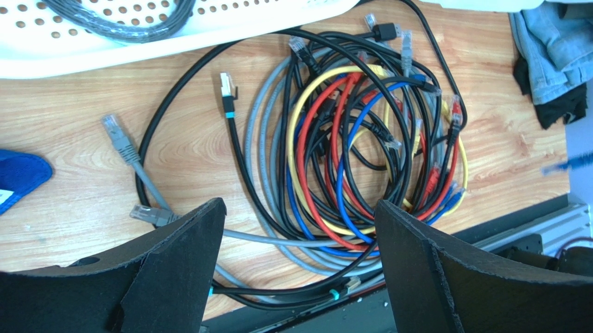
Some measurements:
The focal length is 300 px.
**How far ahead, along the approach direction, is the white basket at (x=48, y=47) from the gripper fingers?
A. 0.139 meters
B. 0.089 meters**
A. 0.139 meters

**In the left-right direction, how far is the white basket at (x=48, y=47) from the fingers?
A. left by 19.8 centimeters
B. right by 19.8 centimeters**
A. left by 19.8 centimeters

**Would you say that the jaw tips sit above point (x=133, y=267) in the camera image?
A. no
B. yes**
B. yes

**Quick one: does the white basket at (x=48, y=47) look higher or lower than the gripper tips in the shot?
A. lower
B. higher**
B. higher

